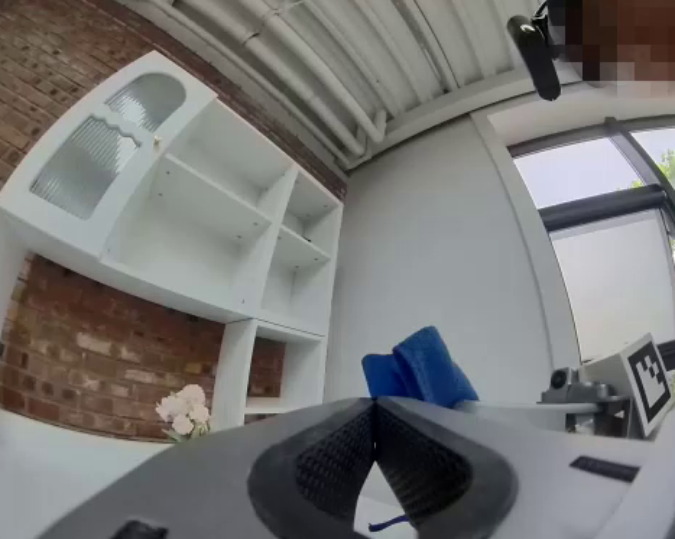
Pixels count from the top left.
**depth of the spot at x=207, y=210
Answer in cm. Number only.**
69.9

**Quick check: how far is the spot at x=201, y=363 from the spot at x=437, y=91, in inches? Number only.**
85.2

